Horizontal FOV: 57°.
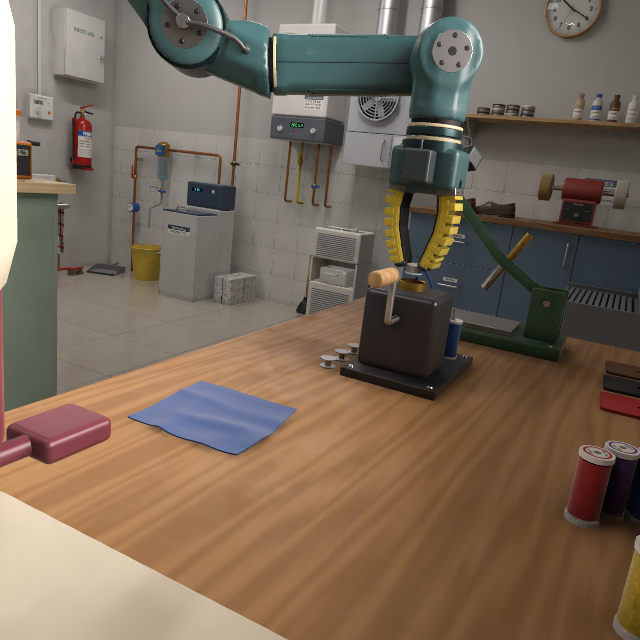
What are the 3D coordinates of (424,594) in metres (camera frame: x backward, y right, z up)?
(-0.346, 0.062, -0.162)

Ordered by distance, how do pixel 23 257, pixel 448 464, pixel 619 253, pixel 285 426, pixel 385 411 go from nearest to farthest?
pixel 448 464 < pixel 285 426 < pixel 385 411 < pixel 23 257 < pixel 619 253

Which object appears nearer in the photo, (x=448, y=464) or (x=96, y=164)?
(x=448, y=464)

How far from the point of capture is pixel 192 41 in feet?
2.164

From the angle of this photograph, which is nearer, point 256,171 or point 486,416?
point 486,416

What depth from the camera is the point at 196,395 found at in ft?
1.946

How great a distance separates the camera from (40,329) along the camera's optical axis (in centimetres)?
185.1

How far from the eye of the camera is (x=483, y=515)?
439 mm

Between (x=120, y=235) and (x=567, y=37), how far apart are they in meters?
3.789

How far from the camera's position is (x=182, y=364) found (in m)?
0.686

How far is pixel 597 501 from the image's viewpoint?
0.433 metres

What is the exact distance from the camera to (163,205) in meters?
4.922

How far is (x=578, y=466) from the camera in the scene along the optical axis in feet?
1.440

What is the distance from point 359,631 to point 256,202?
434.3cm

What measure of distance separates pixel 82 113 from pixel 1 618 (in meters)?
5.022

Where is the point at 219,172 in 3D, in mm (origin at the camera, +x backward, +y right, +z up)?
(-4510, -774, 1136)

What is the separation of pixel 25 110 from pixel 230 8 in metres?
1.681

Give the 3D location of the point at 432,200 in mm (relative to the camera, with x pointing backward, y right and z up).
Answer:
(-3857, 741, 787)

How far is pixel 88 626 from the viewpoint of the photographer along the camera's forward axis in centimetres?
21.9

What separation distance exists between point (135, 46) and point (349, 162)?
7.659 feet

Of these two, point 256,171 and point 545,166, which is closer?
point 545,166

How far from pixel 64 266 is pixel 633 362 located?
4.770 meters

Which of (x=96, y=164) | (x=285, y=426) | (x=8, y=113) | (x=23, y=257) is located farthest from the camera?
(x=96, y=164)
